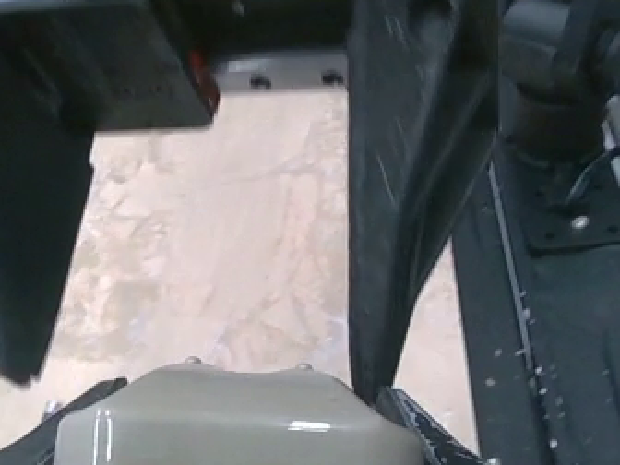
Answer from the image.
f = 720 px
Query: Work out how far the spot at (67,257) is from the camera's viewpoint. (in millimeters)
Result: 191 millimeters.
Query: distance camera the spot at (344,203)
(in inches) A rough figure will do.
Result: 22 inches.
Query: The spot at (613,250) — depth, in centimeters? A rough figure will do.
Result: 47 centimeters.
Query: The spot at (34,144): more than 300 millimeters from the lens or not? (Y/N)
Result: N.
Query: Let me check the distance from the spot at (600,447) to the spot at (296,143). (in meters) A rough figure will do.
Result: 0.34 meters.
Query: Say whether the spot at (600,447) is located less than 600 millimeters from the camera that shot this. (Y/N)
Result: Y.
